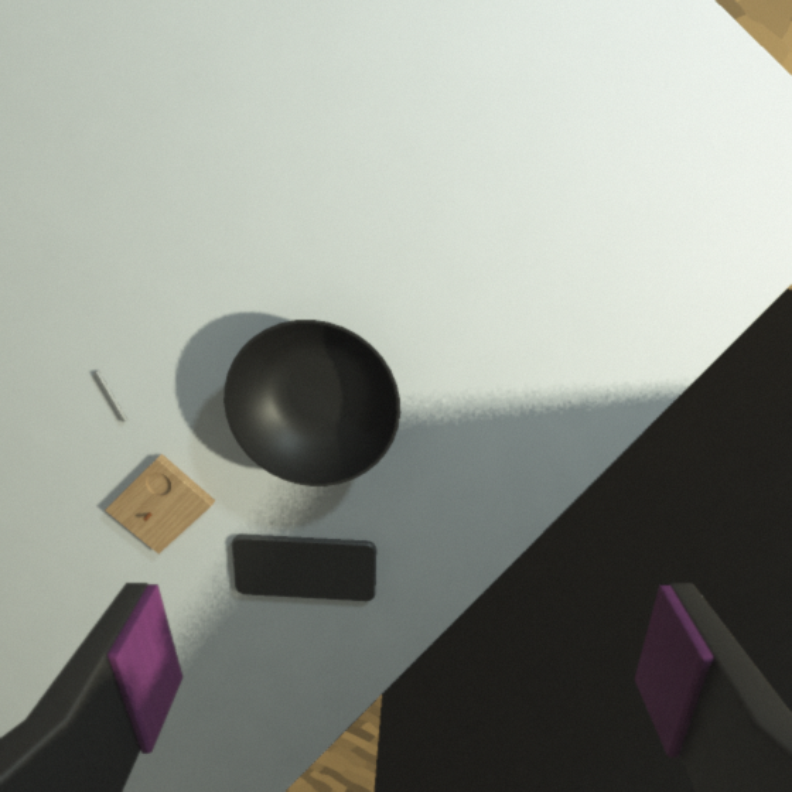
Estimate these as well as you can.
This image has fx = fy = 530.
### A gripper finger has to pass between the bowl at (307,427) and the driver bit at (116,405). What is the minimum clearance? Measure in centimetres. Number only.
12.3

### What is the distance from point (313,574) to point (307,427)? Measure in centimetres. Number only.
16.4

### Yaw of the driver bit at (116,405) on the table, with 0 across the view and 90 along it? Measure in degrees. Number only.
69

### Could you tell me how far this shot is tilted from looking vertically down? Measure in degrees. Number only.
19

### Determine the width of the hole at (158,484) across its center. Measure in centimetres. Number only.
2.6

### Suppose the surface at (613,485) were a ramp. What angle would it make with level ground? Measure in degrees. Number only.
90

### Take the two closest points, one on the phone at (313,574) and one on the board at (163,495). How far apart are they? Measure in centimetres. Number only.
4.1

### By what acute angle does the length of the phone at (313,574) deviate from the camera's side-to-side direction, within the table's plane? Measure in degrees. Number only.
2

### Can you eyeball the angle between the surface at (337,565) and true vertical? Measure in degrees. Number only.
90

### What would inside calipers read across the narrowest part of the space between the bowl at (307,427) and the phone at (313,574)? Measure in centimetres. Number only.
9.3

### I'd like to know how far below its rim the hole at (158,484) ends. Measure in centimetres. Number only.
0.4

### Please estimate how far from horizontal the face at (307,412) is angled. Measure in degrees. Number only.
1

